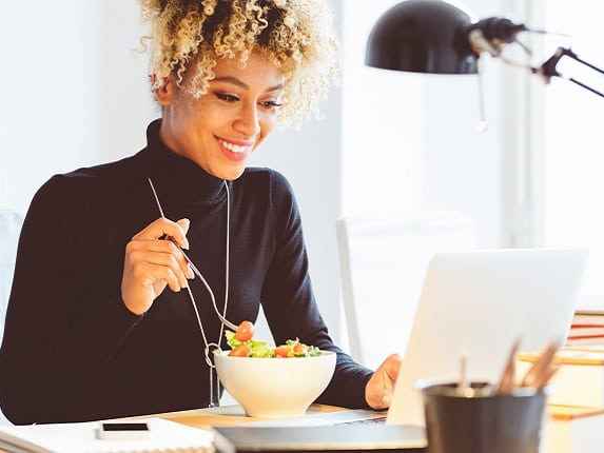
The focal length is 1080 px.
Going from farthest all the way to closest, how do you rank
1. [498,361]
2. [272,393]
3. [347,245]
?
[347,245]
[272,393]
[498,361]

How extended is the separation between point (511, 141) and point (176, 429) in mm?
2118

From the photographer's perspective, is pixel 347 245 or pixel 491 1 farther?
pixel 491 1

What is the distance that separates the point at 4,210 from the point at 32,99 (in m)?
0.91

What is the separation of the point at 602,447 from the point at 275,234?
0.99m

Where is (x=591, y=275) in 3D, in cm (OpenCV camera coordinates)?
(79, 13, 294)

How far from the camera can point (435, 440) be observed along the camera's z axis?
2.48 feet

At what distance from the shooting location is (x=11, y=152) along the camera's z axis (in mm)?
2543

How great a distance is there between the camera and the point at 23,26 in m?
2.56

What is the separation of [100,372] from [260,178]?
1.66 feet

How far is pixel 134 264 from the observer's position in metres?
1.45

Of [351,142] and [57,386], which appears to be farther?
[351,142]

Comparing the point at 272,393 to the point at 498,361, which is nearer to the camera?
the point at 498,361

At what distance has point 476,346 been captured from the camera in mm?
1077

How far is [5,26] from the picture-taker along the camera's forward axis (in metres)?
2.53

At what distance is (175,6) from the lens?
1809 mm

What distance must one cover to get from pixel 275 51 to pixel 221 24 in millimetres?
99

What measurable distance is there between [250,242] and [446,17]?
87 cm

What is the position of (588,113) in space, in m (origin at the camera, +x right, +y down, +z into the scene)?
(0.79, -0.31, 3.00)

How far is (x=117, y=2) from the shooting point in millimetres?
2785

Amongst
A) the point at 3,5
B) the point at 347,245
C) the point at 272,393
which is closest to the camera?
the point at 272,393

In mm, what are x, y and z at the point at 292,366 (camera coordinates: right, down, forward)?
(-12, 179, 1380)

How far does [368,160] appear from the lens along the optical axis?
315cm
